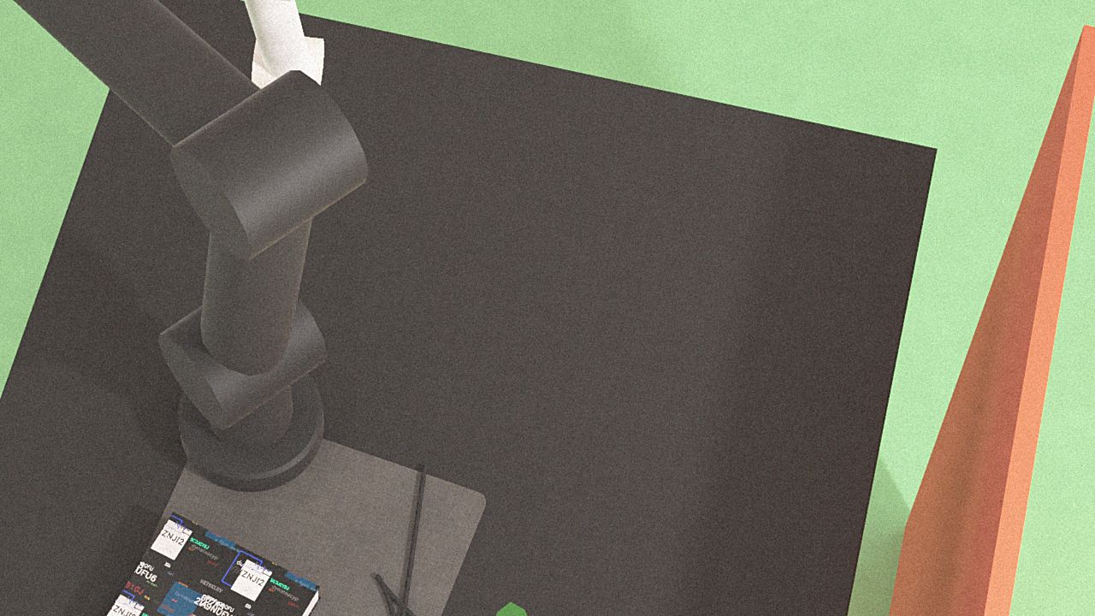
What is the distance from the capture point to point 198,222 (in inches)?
112.16

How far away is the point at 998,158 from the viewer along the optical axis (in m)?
3.96

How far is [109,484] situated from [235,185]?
63.3cm

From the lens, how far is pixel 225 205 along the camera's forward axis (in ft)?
7.13

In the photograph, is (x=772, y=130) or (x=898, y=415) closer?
(x=772, y=130)

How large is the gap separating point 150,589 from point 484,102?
0.61 meters

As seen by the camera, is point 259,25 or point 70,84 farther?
point 70,84

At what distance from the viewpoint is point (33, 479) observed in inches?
106.91

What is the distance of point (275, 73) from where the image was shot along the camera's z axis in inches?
105.51

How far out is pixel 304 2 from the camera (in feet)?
13.25

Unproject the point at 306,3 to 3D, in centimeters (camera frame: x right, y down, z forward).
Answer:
(-32.8, -41.4, 403.7)

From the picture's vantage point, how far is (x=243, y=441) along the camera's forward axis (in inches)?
105.59

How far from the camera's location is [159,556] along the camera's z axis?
2655mm

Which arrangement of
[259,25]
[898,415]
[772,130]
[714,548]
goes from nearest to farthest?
[259,25] < [714,548] < [772,130] < [898,415]

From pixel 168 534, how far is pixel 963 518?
0.76m

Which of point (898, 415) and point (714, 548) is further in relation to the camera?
point (898, 415)

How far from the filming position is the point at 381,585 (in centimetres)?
267.3

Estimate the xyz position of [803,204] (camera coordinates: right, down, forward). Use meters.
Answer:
(0.249, -0.100, 2.883)

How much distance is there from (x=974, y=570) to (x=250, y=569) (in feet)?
2.11

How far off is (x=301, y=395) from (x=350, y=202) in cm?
23.3

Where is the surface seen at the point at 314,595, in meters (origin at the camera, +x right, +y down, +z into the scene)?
(-0.208, 0.256, 2.643)

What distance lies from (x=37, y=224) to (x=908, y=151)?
54.71 inches

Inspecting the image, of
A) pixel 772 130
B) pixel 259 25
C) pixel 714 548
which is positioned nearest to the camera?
pixel 259 25
